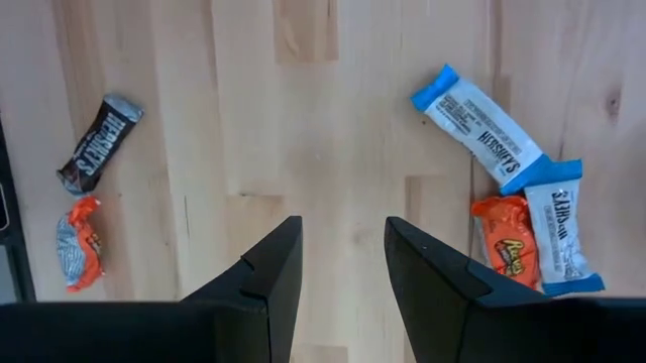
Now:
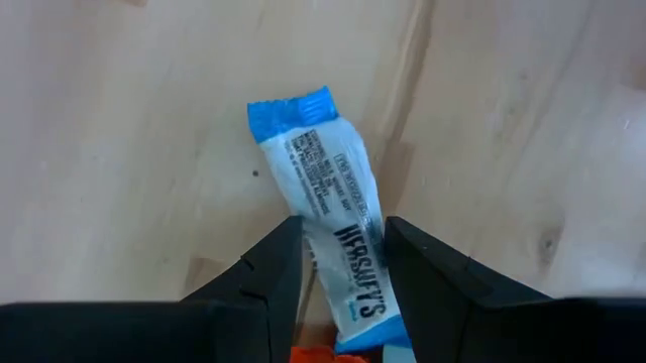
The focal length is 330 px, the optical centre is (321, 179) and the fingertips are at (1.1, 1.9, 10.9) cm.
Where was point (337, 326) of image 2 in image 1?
[497, 181]
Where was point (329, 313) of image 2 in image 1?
[490, 176]
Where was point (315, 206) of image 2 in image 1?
[462, 130]
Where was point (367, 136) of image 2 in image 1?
[480, 80]
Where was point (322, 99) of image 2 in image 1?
[447, 73]
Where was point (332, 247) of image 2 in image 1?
[479, 146]
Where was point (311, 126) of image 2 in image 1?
[446, 91]
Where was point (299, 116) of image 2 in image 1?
[438, 90]
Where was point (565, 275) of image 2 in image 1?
[631, 120]
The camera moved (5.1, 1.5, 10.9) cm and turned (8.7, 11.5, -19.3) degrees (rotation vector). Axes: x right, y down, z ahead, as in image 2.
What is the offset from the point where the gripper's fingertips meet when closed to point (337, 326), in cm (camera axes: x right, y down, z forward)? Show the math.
Same point in image 1: (497, 181)
Lens distortion: small
With the camera's turn undone = (497, 181) rotated by (-8.7, -11.5, 19.3) degrees = (406, 273)
Disparity in x = 406 − 337 = 69 px
Pixels from centre = 406 − 321 = 85 px
Depth = (focal length × move right − pixels from centre × move ahead) / disparity = (330 × 5.1 − 85 × 10.9) / 69 = (1683 − 926.5) / 69 = 756.5 / 69 = 11.0 cm
Right of the camera = (x − centre x) × depth / focal length = (337 − 321) × 11.0 / 330 = 0.5 cm
Down from the camera = (y − centre y) × depth / focal length = (326 − 179) × 11.0 / 330 = 4.9 cm
From the fingertips = (right, down, depth) − fingertips = (0.5, 4.9, 11.0) − (1.1, 1.9, 10.9) = (-0.6, 3.0, 0.1) cm
Between the fingers? no
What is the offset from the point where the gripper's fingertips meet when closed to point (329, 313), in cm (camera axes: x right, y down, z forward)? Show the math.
Same point in image 1: (490, 176)
Lens distortion: small
With the camera's turn undone = (490, 176) rotated by (-8.7, -11.5, 19.3) degrees = (401, 267)
Disparity in x = 401 − 329 = 72 px
Pixels from centre = 401 − 321 = 80 px
Depth = (focal length × move right − pixels from centre × move ahead) / disparity = (330 × 5.1 − 80 × 10.9) / 72 = (1683 − 872) / 72 = 811 / 72 = 11.3 cm
Right of the camera = (x − centre x) × depth / focal length = (329 − 321) × 11.3 / 330 = 0.3 cm
Down from the camera = (y − centre y) × depth / focal length = (313 − 179) × 11.3 / 330 = 4.6 cm
From the fingertips = (right, down, depth) − fingertips = (0.3, 4.6, 11.3) − (1.1, 1.9, 10.9) = (-0.8, 2.7, 0.4) cm
Between the fingers? no
